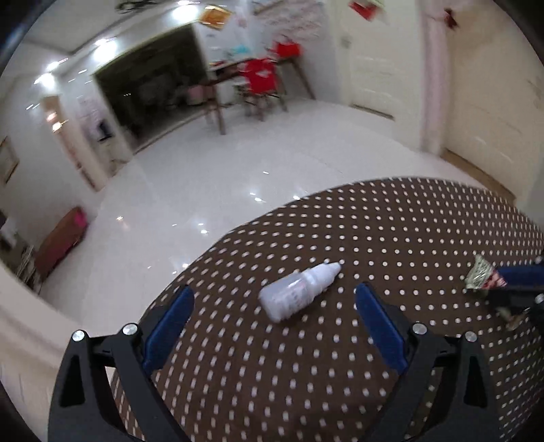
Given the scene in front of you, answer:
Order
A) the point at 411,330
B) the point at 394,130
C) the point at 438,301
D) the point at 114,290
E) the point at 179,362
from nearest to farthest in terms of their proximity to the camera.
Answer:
the point at 411,330 < the point at 438,301 < the point at 179,362 < the point at 114,290 < the point at 394,130

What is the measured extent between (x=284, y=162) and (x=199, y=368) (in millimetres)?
1599

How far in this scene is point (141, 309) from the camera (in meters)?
1.000

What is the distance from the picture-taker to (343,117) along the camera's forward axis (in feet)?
6.611

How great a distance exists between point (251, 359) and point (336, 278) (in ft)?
0.305

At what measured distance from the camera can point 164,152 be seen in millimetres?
2664

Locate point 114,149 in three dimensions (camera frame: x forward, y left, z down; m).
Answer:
(2.869, 2.970, -1.458)

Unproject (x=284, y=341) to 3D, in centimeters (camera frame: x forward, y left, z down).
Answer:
(13.9, -0.8, 8.4)

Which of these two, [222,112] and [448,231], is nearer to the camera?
[448,231]

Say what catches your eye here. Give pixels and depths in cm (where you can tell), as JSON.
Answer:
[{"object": "wrapper", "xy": [483, 277]}, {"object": "small white dropper bottle", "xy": [299, 291], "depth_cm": 14.3}, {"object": "brown polka-dot table", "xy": [391, 238]}]

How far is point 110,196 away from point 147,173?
726mm

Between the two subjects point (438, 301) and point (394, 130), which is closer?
point (438, 301)

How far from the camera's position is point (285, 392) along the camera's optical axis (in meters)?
0.112

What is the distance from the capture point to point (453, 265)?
133mm

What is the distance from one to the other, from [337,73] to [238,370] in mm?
2804

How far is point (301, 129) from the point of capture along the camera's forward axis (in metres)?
1.960

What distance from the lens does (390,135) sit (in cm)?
159.1

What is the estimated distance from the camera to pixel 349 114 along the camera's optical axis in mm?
2044
